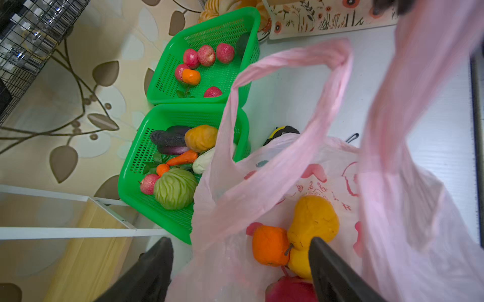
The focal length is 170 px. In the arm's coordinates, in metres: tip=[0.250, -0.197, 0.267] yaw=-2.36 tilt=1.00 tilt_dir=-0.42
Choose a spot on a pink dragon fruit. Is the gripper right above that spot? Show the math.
Pink dragon fruit: at (290, 290)
Going straight down, the gripper lands at: (303, 240)
Gap right in the picture ≈ -0.028 m
Gap up in the picture ≈ -0.058 m
Picture right, in the arm's axes = (cos(yaw), sin(yaw)) = (cos(-2.36), sin(-2.36)) = (-0.710, -0.704)
Picture up, in the arm's axes = (-sin(yaw), cos(yaw)) = (0.704, -0.710)
Move = gap right × picture right + gap up × picture up = -0.028 × (-0.710, -0.704) + (-0.058) × (0.704, -0.710) = (-0.021, 0.061) m
Goal = tip + move = (0.250, -0.197) + (-0.021, 0.061) = (0.229, -0.136) m
Length of the move = √((-0.021)² + 0.061²) = 0.065 m
Lined up (within 0.02 m)? 0.065 ≥ 0.02, so no
